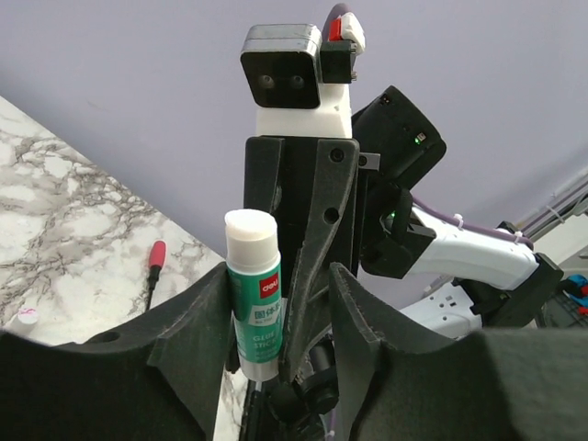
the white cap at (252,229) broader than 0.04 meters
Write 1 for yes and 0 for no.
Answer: 0
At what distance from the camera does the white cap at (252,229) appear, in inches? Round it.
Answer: 5 inches
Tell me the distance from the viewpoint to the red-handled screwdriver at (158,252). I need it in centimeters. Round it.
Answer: 59 centimeters
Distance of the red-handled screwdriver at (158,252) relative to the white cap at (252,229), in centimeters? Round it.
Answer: 52 centimeters
